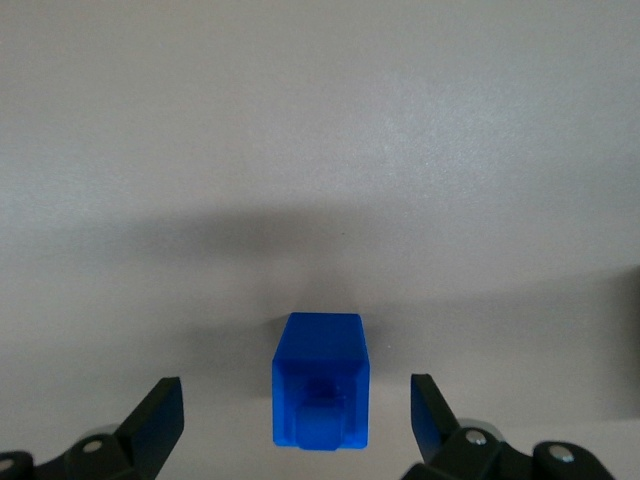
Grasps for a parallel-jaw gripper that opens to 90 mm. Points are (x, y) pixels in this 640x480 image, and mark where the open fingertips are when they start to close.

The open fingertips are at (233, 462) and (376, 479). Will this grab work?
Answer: No

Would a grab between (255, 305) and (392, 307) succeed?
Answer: No

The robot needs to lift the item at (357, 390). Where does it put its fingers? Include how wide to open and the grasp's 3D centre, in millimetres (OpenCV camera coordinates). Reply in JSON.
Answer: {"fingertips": [[256, 383], [388, 388]], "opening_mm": 67, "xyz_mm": [-1, 73, 194]}

